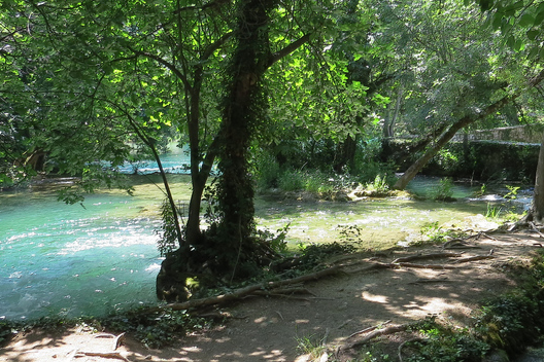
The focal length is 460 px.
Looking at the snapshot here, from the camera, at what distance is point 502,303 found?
5.81 meters

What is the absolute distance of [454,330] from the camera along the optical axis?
517cm

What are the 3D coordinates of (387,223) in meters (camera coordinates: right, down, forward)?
(3.53, 1.31, 14.09)

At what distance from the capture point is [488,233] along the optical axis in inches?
413

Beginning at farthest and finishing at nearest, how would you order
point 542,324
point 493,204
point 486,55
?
point 493,204 > point 486,55 > point 542,324

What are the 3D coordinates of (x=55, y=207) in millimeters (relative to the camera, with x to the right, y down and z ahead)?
(-8976, 1095, 19282)

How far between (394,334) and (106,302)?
19.6 ft

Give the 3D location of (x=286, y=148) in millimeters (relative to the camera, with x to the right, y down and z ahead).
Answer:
(722, -1555, 22374)

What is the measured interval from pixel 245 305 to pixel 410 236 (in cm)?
666

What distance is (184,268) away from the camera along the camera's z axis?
8460mm

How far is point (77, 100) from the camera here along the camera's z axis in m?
7.65

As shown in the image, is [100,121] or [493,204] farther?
[493,204]

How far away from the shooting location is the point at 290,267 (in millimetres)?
8677

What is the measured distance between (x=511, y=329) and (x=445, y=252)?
3341 mm

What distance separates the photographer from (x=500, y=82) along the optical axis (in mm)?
13916

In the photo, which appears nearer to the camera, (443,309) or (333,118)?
(443,309)

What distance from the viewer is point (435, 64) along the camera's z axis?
15228 mm

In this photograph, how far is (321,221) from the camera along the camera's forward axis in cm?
1500

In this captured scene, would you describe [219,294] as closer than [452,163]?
Yes

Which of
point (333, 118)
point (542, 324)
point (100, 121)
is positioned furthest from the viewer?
point (333, 118)

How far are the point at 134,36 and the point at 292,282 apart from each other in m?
4.93

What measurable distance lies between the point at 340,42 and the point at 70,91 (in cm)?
443

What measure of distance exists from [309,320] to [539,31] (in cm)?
436
